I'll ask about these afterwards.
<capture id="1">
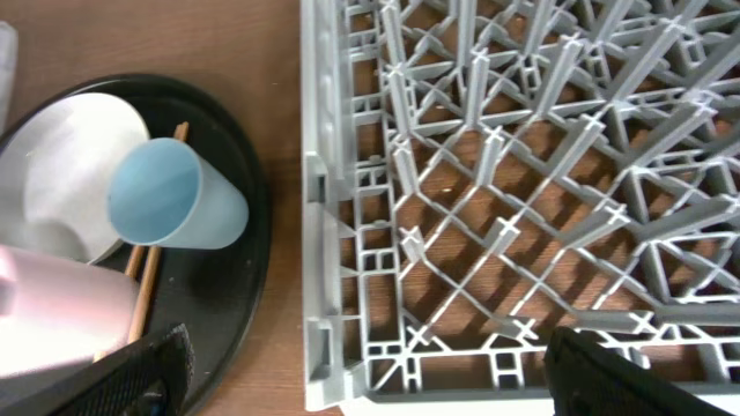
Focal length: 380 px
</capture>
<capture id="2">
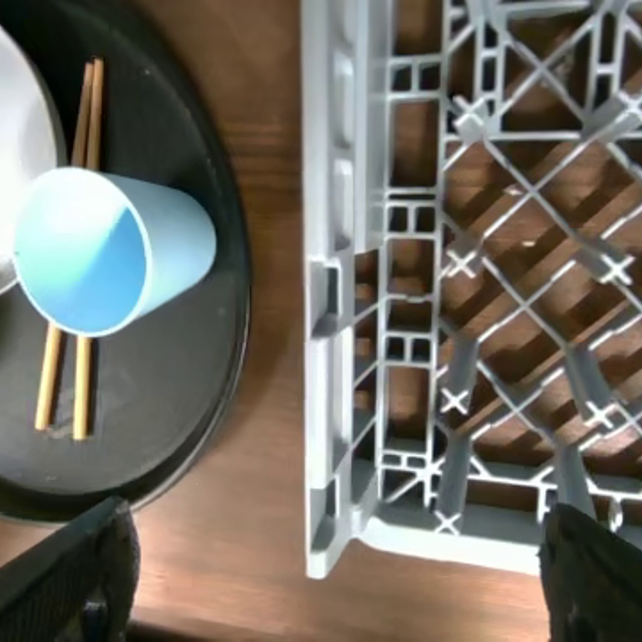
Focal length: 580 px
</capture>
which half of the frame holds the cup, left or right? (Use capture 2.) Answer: left
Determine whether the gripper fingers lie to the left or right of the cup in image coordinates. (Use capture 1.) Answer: right
